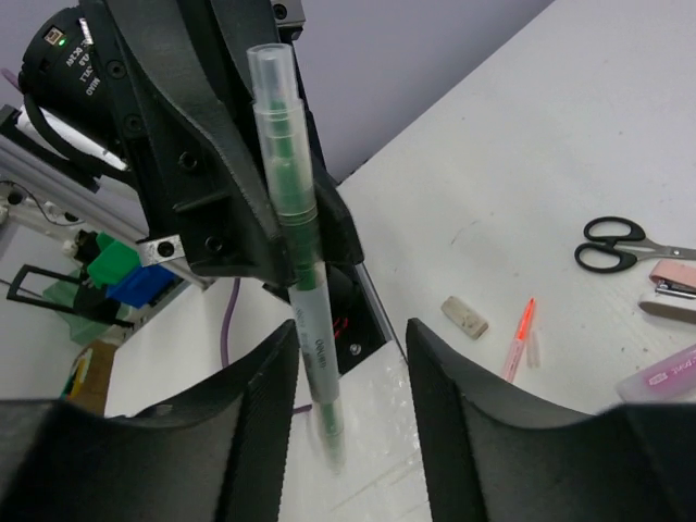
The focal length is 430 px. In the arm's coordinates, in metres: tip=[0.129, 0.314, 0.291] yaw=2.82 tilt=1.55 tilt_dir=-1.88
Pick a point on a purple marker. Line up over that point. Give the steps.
Purple marker: pixel (668, 380)
Going straight down, the gripper lands at: (572, 472)
Offset right in the picture: about 0.085 m
Offset up in the picture: about 0.047 m
Picture right, in the arm's axes = (cos(yaw), sin(yaw)) = (cos(2.82), sin(2.82)) = (-0.949, 0.316)
Picture up, in the arm's axes = (-sin(yaw), cos(yaw)) = (-0.316, -0.949)
Move = offset right * picture right + offset up * picture up = 0.085 * (-0.949, 0.316) + 0.047 * (-0.316, -0.949) = (-0.096, -0.018) m
New position = tip + move = (0.129, 0.314) + (-0.096, -0.018) = (0.033, 0.296) m
Length of the move = sqrt((-0.096)^2 + (-0.018)^2) = 0.098 m
Lined up already (within 0.02 m)? 0.098 >= 0.02, so no
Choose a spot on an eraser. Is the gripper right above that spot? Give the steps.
Eraser: pixel (462, 315)
Going straight down, the gripper lands at: (572, 472)
Offset right in the picture: about -0.060 m
Offset up in the picture: about 0.157 m
Picture right, in the arm's axes = (cos(yaw), sin(yaw)) = (cos(2.82), sin(2.82)) = (-0.949, 0.316)
Picture up, in the arm's axes = (-sin(yaw), cos(yaw)) = (-0.316, -0.949)
Move = offset right * picture right + offset up * picture up = -0.060 * (-0.949, 0.316) + 0.157 * (-0.316, -0.949) = (0.007, -0.168) m
New position = tip + move = (0.129, 0.314) + (0.007, -0.168) = (0.136, 0.146) m
Length of the move = sqrt(0.007^2 + (-0.168)^2) = 0.168 m
Lined up (within 0.02 m)? 0.168 >= 0.02, so no
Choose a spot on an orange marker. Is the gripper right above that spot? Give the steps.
Orange marker: pixel (518, 343)
Going straight down, the gripper lands at: (572, 472)
Offset right in the picture: about -0.014 m
Offset up in the picture: about 0.114 m
Picture right, in the arm's axes = (cos(yaw), sin(yaw)) = (cos(2.82), sin(2.82)) = (-0.949, 0.316)
Picture up, in the arm's axes = (-sin(yaw), cos(yaw)) = (-0.316, -0.949)
Move = offset right * picture right + offset up * picture up = -0.014 * (-0.949, 0.316) + 0.114 * (-0.316, -0.949) = (-0.023, -0.113) m
New position = tip + move = (0.129, 0.314) + (-0.023, -0.113) = (0.106, 0.201) m
Length of the move = sqrt((-0.023)^2 + (-0.113)^2) = 0.115 m
Lined up (within 0.02 m)? 0.115 >= 0.02, so no
